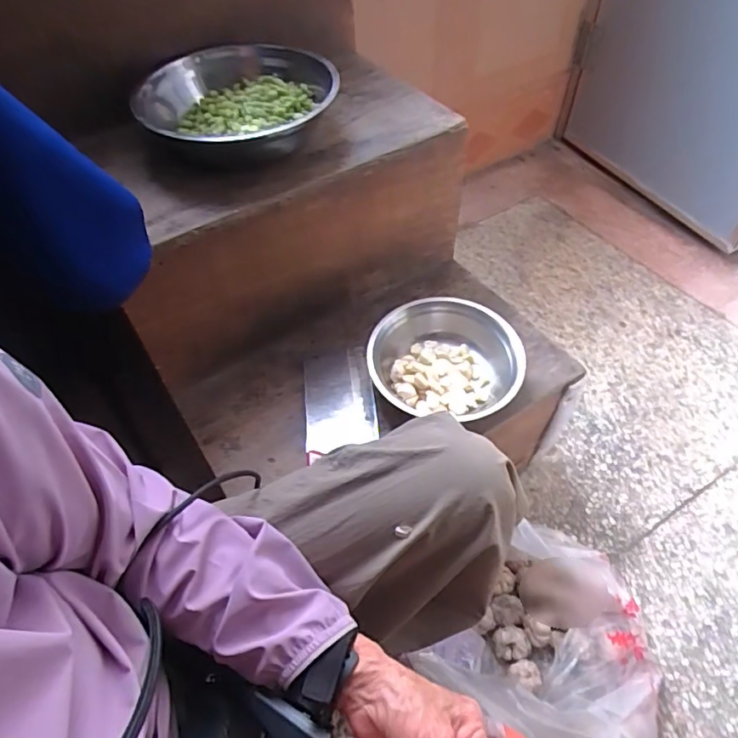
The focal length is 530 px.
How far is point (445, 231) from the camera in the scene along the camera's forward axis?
825mm

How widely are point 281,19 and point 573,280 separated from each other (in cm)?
80.1

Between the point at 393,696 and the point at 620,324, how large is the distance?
38.73 inches

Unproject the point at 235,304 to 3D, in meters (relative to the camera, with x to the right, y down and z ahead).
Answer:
(-0.178, -0.086, 0.707)

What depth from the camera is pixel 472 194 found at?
4.655ft

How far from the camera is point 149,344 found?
66.1cm

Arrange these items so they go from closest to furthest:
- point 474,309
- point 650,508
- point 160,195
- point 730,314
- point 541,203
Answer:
1. point 160,195
2. point 474,309
3. point 650,508
4. point 730,314
5. point 541,203

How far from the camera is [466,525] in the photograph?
423 millimetres

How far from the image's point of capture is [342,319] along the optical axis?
32.60 inches

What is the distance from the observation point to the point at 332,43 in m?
0.867

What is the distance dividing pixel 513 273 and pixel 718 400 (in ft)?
1.625

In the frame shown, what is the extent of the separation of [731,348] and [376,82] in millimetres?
892

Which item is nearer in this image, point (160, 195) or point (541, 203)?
point (160, 195)

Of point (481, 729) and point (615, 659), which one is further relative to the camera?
point (615, 659)

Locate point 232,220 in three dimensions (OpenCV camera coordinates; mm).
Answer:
(-157, -171, 608)

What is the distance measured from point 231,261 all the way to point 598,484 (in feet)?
2.345

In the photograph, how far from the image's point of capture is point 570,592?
0.781 metres

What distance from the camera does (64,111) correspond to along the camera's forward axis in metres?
0.692

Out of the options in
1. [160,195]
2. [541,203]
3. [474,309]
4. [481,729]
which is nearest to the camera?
[481,729]

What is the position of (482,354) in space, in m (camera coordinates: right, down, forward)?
(0.160, -0.021, 0.746)

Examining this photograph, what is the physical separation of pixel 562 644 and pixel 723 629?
0.867 feet

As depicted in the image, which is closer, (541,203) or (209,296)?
(209,296)

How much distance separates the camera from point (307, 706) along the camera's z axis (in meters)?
0.385
